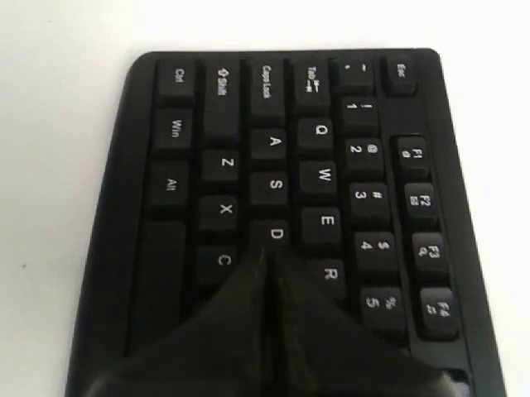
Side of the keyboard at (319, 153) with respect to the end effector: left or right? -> right
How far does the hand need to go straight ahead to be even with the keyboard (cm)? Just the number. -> 5
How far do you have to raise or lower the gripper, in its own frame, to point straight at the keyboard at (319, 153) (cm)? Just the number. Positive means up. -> 3
